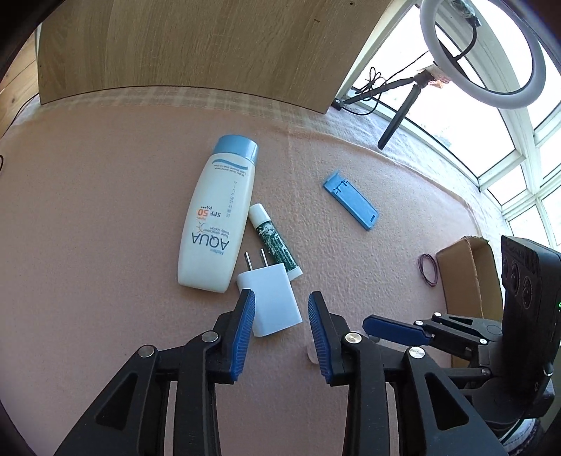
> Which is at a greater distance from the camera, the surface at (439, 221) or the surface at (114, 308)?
The surface at (439, 221), I'd say.
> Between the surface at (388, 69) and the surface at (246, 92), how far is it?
0.304 meters or so.
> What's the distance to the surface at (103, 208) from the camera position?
0.140 meters, roughly.
